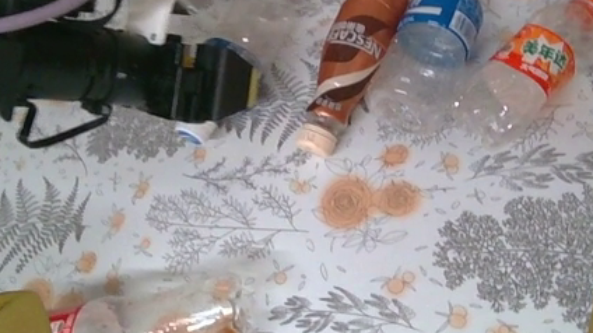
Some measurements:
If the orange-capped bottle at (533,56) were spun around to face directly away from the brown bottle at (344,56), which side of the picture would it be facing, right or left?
Right

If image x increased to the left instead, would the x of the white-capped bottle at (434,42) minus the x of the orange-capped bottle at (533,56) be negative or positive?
Positive

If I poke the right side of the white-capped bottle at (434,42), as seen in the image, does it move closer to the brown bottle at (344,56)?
Yes

